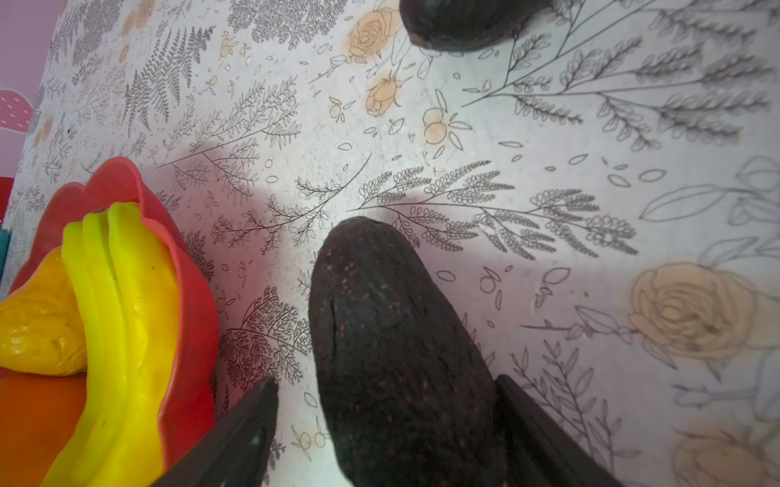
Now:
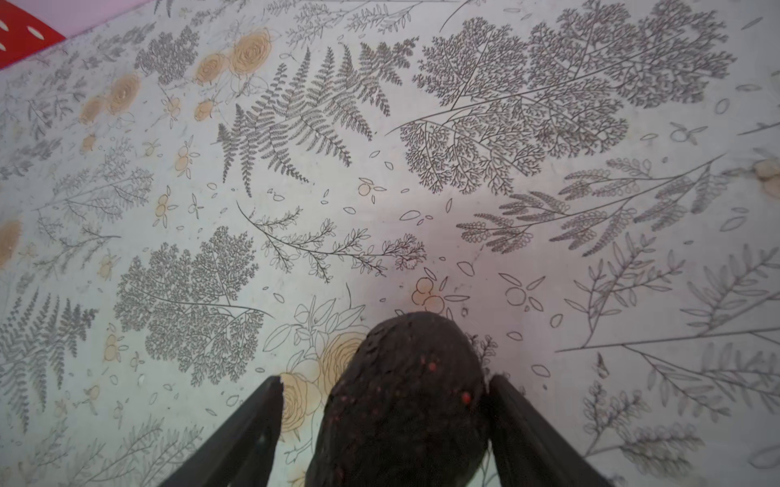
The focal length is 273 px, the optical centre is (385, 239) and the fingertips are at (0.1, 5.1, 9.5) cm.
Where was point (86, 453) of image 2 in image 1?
[208, 120]
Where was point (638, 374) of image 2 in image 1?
out of view
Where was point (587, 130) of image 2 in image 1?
out of view
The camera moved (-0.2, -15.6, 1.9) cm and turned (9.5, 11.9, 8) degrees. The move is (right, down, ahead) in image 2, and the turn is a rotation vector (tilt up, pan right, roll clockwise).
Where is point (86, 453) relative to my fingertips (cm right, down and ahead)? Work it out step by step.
Match in image 1: (208, 120)
Lens distortion: small, but non-square pixels can throw off triangulation
Depth by eye ≈ 17.1 cm
Right of the camera ≈ -18.8 cm
Down from the camera ≈ 12.6 cm
Offset = (right, down, depth) − fingertips = (-18.8, 12.6, 17.1) − (0.1, 5.1, 9.5) = (-18.9, 7.5, 7.6) cm
Between the fingers? no
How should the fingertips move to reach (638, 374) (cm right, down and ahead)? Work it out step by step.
Match in image 1: out of view, so can't triangulate
Depth by eye ≈ 10.5 cm
Right of the camera ≈ 9.8 cm
Down from the camera ≈ 4.9 cm
Offset = (right, down, depth) − fingertips = (9.8, 4.9, 10.5) − (0.1, 5.1, 9.5) = (9.7, -0.2, 1.0) cm
Between the fingers? no
